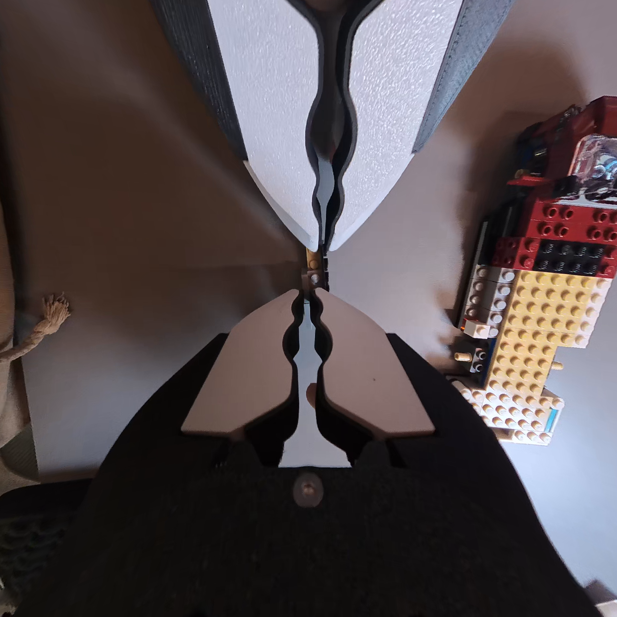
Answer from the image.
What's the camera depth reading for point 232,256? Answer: 0.158 m
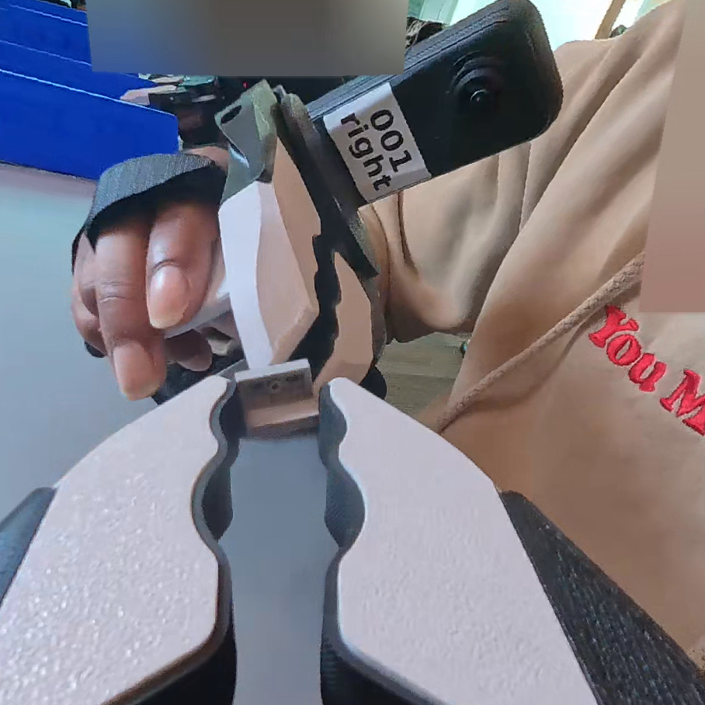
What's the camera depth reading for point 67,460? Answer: 0.311 m
